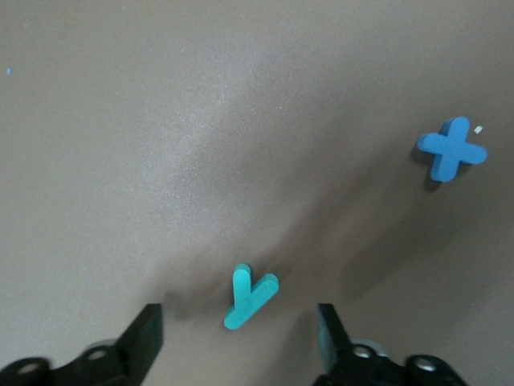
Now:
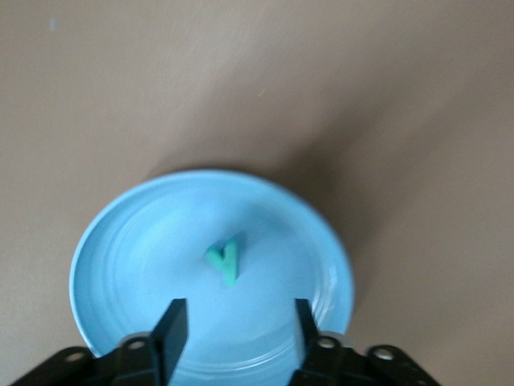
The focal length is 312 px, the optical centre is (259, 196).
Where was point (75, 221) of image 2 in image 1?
out of view
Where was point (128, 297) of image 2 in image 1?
out of view
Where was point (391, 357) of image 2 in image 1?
on the gripper
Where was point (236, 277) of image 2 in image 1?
out of view
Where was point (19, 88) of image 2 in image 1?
out of view
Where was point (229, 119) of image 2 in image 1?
out of view
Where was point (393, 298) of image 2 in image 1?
out of view
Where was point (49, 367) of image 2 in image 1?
on the gripper
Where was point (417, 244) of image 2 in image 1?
out of view
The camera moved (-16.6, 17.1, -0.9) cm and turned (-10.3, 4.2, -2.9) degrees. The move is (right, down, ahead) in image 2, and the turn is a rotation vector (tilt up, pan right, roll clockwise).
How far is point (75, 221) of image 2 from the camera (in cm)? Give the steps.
Match in image 1: out of view, so can't triangulate
Depth by eye ≈ 22.6 cm
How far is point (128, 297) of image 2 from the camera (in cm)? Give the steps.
Match in image 1: out of view, so can't triangulate
Depth by eye ≈ 23.4 cm
